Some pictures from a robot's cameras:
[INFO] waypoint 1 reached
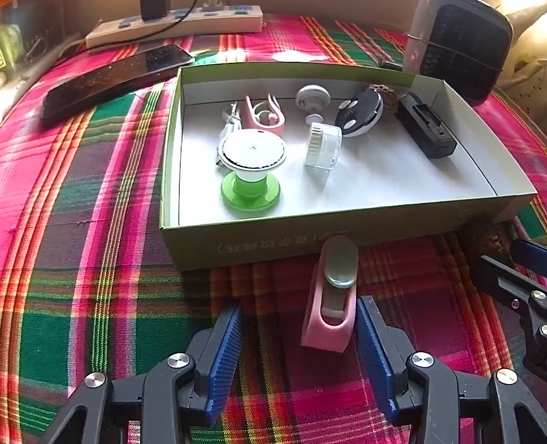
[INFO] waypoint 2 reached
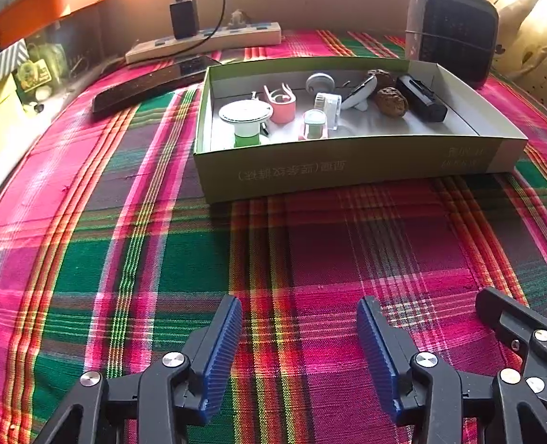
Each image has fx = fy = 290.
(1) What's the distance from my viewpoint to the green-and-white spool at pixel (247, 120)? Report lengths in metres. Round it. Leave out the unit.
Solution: 0.17
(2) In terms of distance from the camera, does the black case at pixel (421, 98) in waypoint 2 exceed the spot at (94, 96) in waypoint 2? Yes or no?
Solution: no
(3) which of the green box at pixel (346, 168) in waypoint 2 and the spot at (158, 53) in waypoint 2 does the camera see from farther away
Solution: spot at (158, 53) in waypoint 2
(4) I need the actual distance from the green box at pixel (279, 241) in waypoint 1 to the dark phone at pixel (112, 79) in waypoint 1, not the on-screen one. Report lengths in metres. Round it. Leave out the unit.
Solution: 0.24
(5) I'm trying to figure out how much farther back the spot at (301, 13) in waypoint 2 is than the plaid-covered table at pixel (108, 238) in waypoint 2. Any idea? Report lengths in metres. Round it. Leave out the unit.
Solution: 0.32
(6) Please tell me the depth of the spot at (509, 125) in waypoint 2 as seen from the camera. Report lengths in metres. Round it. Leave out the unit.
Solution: 0.17
